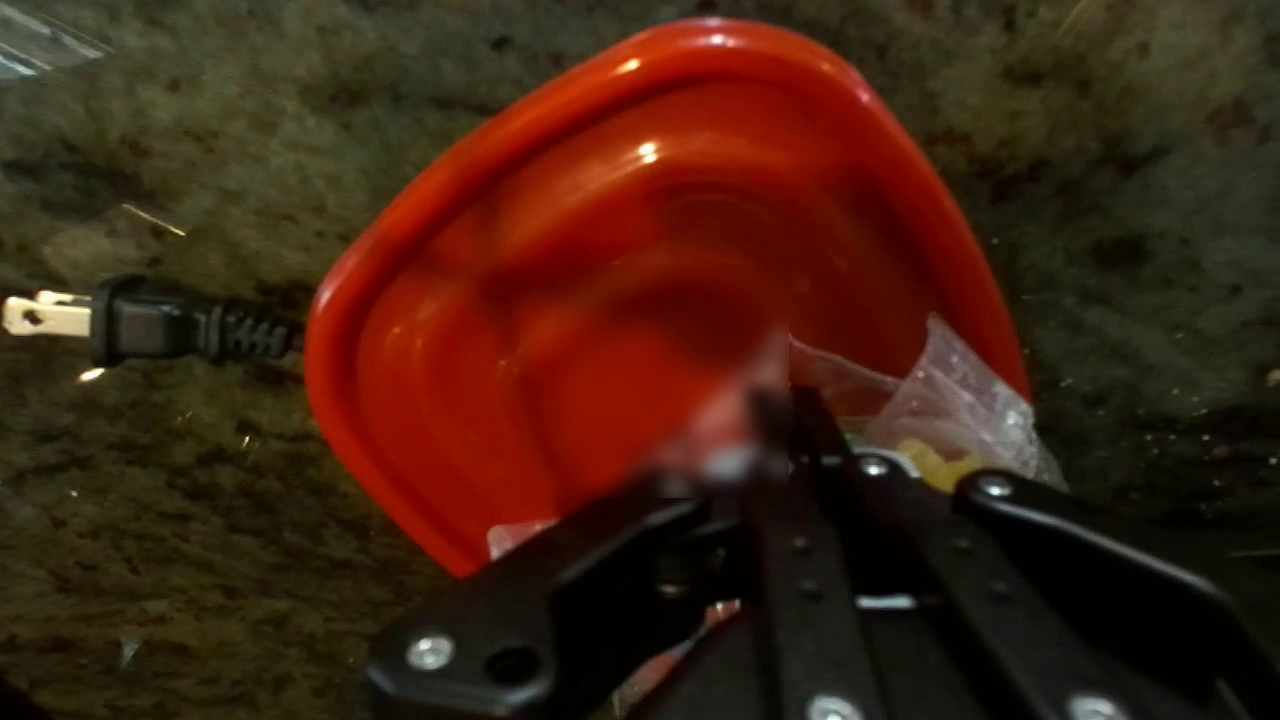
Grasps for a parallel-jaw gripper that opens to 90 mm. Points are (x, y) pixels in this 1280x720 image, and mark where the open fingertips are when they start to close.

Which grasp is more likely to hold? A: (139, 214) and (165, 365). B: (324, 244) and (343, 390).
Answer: A

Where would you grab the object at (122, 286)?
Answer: [[214, 239], [223, 377]]

